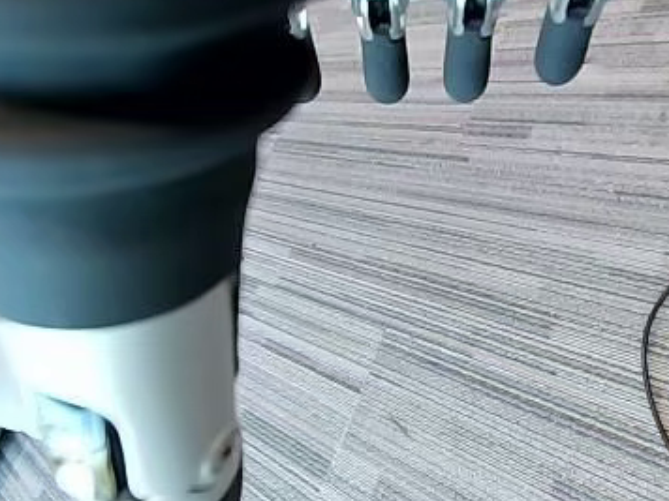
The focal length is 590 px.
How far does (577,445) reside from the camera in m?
0.668

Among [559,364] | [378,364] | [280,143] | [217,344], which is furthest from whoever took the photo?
[280,143]

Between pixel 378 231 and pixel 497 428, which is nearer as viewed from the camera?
pixel 497 428

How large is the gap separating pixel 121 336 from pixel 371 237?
895mm

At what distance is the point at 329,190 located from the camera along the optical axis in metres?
1.053

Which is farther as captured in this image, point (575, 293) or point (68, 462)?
point (575, 293)

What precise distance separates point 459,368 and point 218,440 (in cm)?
72.4

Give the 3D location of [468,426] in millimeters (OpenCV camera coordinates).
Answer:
(169, 218, 752)

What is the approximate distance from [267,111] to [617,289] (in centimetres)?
71.4

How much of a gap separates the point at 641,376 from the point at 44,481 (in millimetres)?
1144

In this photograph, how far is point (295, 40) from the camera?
0.234 ft

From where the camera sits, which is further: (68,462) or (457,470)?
(457,470)

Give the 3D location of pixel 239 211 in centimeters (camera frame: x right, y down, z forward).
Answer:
(-1.2, -0.5, 7.3)

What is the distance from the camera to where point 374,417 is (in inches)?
33.08

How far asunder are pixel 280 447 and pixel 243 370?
15.8 cm

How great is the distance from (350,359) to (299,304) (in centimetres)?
14.9

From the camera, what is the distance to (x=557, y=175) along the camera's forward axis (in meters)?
0.788

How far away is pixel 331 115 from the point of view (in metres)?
1.128

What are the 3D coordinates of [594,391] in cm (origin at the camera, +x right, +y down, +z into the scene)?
(29.5, 15.8, 67.4)

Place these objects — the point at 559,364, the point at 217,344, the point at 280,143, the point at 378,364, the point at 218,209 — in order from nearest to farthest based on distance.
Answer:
the point at 218,209, the point at 217,344, the point at 559,364, the point at 378,364, the point at 280,143

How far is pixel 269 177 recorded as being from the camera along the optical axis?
117.1 cm

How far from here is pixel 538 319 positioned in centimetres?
74.0

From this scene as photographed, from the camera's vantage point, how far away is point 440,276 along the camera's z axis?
2.785ft
